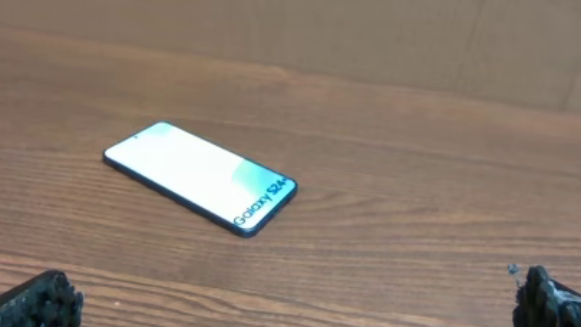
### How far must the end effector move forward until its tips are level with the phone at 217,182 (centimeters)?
Roughly 25.7 cm.

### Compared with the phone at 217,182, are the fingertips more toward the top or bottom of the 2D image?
The fingertips are nearer the bottom of the 2D image than the phone at 217,182.

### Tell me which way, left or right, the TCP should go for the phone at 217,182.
Pretty sure it's left.

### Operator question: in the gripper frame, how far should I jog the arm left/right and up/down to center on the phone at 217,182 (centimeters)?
Move 7.0 cm left and 13.4 cm down.

